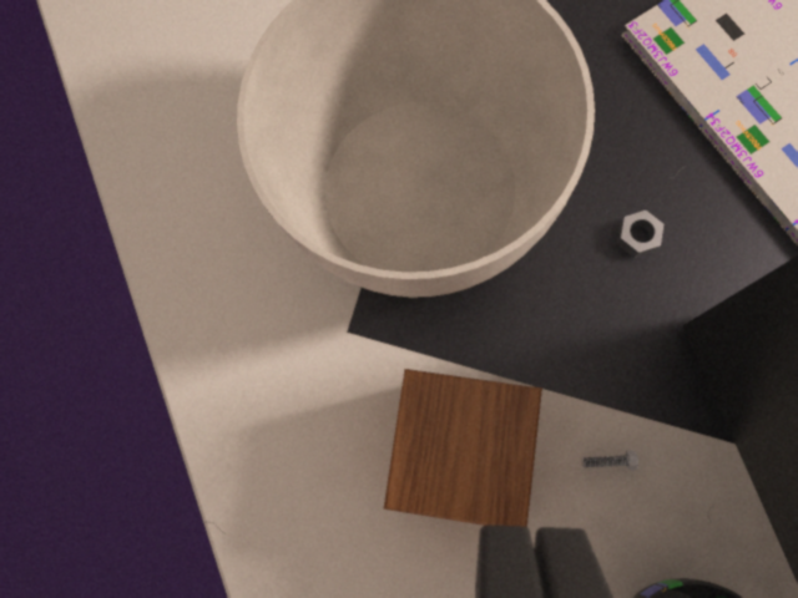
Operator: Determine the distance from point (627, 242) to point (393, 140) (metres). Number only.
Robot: 0.13
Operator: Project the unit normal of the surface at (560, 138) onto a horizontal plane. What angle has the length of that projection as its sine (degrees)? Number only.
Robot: 79
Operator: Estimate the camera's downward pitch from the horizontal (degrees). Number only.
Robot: 76
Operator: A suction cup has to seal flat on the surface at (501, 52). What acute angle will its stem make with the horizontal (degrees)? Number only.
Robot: 12
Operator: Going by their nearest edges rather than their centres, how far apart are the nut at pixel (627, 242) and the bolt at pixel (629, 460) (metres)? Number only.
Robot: 0.10
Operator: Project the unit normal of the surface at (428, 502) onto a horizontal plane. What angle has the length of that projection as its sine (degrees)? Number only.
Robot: 0
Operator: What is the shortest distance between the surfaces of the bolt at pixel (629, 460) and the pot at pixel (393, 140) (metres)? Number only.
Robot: 0.10
